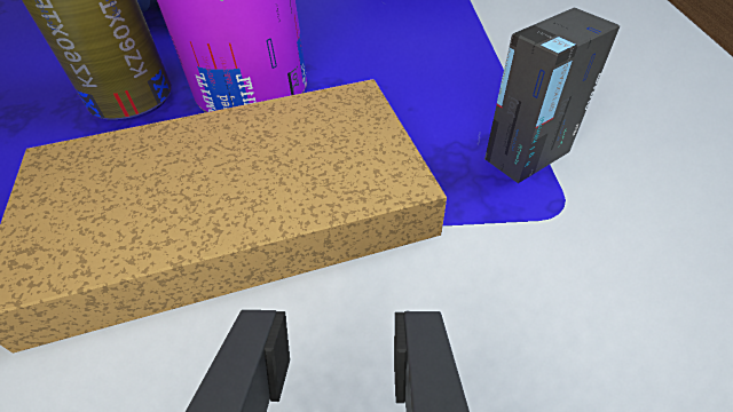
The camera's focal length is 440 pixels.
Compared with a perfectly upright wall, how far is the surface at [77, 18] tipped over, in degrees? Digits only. 0
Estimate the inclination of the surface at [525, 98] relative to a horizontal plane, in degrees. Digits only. 90
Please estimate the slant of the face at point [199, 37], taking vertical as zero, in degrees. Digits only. 0
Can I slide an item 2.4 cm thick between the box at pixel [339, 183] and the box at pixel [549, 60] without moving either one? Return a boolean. true
